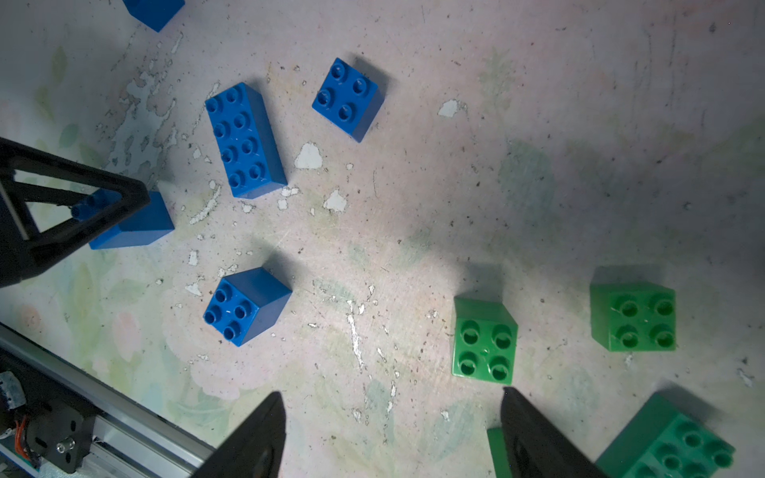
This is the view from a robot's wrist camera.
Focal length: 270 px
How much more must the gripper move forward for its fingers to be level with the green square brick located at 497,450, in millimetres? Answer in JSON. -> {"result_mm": 37}
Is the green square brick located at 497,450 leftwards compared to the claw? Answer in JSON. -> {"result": false}
